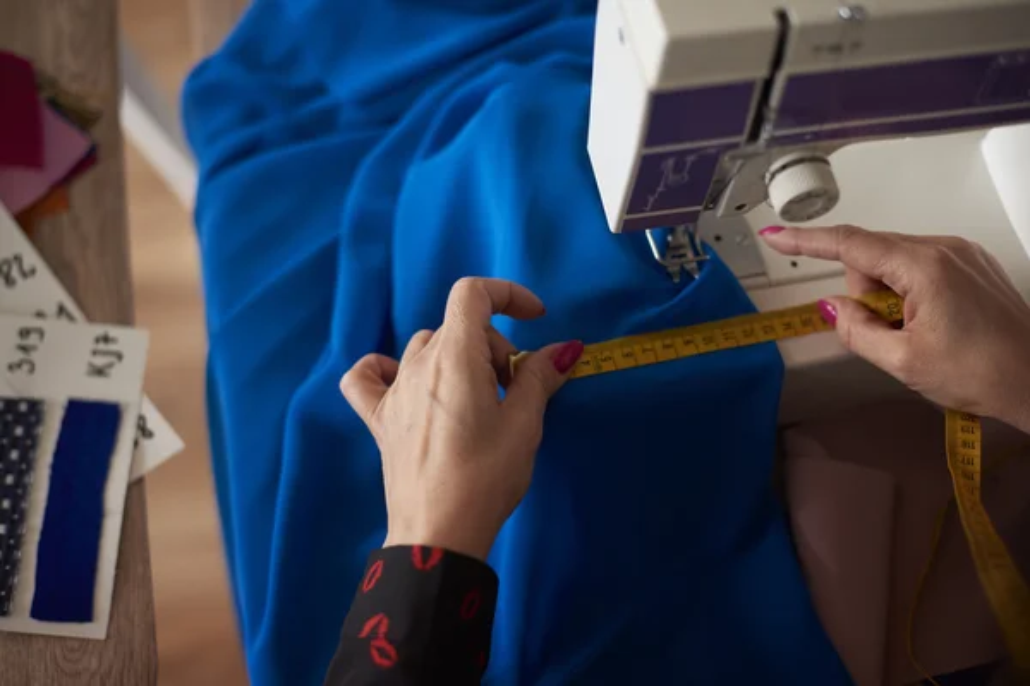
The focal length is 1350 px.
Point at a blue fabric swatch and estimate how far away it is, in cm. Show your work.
Pixel: (74, 513)
Opposite edges: (57, 621), (91, 402)
Apparent size = sqrt((91 - 57)^2 + (621 - 402)^2) = 222 px
Physical size: about 11.0 cm
Depth = focal length * physical size / apparent size = 1350 * 11.0 / 222 = 66.9 cm
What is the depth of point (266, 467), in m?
0.69
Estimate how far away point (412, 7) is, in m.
0.77
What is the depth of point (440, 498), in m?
0.55
